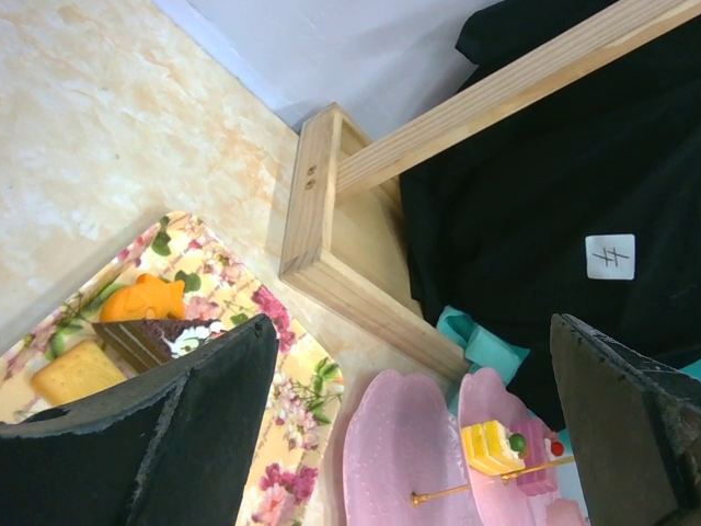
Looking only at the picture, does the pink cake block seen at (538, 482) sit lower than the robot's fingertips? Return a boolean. True.
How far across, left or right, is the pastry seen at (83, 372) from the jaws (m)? 0.180 meters left, approximately.
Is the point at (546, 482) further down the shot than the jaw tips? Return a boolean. True.
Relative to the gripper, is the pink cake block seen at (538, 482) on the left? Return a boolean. false
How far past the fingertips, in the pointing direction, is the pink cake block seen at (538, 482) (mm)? About 48 millimeters, forward only.
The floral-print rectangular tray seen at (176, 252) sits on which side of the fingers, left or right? Left!
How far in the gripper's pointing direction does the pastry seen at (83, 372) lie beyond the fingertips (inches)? That'd be 1.5 inches.
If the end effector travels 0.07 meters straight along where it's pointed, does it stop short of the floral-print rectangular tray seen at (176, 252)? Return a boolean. true
